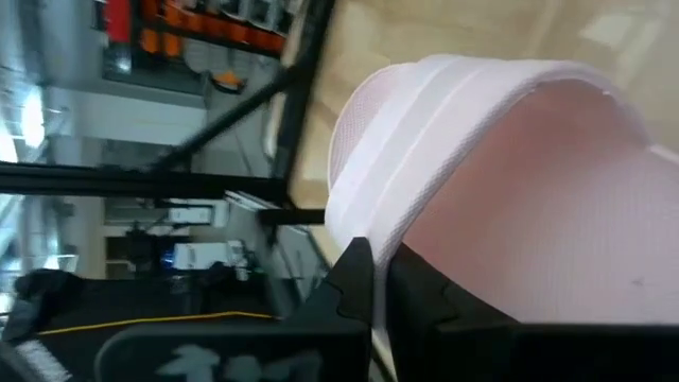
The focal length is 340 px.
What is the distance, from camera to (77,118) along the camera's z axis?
4348mm

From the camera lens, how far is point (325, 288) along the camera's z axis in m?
0.071

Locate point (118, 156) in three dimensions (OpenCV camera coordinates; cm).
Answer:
(-308.7, -50.1, 474.7)

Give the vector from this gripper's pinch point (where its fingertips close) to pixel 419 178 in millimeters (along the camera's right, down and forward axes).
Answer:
(10, -22, -18)

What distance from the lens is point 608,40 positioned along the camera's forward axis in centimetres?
19.1

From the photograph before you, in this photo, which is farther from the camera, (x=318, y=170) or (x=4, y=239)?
(x=4, y=239)

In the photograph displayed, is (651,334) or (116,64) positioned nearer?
(651,334)

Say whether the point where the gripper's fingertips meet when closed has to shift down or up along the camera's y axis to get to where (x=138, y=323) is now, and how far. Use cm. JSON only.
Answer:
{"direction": "down", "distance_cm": 19.5}

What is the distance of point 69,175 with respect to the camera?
463 millimetres

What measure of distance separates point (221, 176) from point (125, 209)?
14.816 ft

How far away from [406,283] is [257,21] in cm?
236.1

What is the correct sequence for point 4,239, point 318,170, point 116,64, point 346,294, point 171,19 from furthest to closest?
point 116,64
point 4,239
point 171,19
point 318,170
point 346,294

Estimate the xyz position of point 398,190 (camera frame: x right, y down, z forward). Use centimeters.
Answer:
(1.6, -0.1, 9.6)

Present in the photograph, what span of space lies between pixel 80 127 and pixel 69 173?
197.51 inches

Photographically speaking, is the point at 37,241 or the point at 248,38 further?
the point at 37,241

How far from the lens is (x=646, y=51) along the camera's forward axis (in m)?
0.177

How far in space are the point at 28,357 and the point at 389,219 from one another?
2.113 ft

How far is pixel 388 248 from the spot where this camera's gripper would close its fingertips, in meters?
0.019

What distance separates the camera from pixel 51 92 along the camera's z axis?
4.128m

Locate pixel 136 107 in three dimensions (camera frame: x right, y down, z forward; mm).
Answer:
(-2739, -1139, 4586)

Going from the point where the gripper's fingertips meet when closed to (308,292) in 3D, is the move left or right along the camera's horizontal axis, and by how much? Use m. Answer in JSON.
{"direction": "left", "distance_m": 0.060}

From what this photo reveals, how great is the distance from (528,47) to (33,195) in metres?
0.590

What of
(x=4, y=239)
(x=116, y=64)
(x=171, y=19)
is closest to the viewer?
(x=171, y=19)

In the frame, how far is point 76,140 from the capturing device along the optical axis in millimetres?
4458

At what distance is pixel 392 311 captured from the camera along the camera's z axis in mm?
86

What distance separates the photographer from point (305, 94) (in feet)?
1.770

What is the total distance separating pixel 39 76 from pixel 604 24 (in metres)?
5.381
